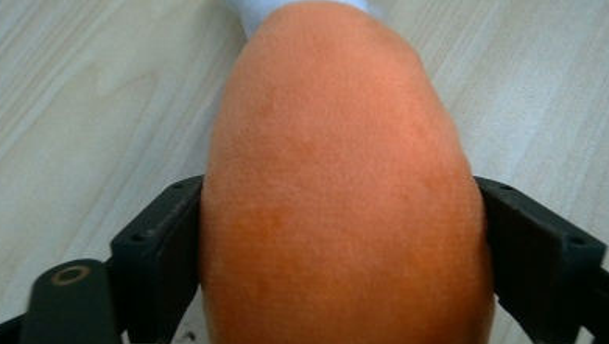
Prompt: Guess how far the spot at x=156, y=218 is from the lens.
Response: It's roughly 0.072 m from the lens.

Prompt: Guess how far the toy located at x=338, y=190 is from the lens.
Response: It's roughly 0.068 m from the lens.

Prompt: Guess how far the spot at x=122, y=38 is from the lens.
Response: It's roughly 0.129 m from the lens.

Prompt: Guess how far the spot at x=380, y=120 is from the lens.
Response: It's roughly 0.074 m from the lens.

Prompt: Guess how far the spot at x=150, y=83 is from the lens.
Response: It's roughly 0.126 m from the lens.

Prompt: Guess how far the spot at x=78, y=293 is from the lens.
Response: It's roughly 0.058 m from the lens.

